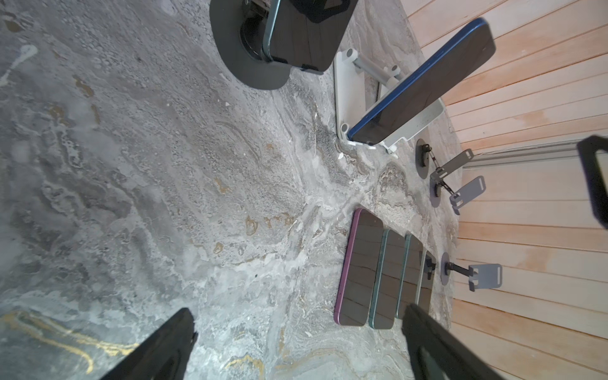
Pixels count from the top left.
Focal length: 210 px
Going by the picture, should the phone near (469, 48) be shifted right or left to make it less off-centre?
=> left
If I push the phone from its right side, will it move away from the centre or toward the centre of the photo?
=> toward the centre
